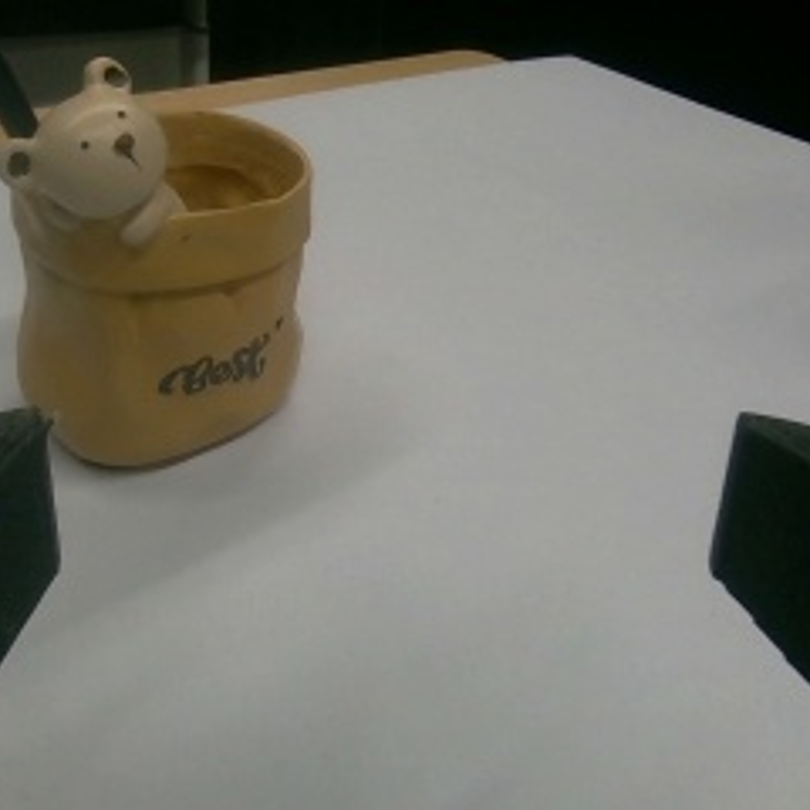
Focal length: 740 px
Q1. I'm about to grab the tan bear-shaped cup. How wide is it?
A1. Approx. 71 mm

